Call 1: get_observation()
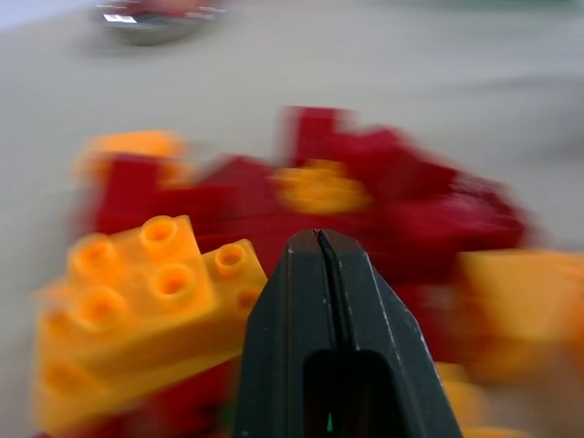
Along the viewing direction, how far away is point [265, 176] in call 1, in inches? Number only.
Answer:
6.9
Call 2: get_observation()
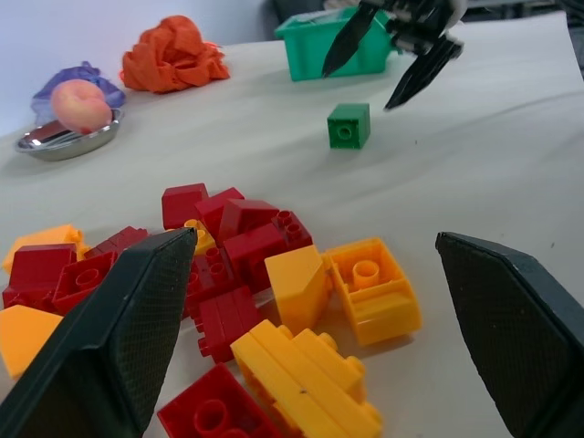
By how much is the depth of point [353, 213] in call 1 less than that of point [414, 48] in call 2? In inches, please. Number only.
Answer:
5.5
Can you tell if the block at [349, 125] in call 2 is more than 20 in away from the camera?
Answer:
Nope.
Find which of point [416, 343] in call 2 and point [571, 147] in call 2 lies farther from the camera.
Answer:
point [571, 147] in call 2
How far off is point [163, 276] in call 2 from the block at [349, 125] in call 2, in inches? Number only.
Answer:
11.3
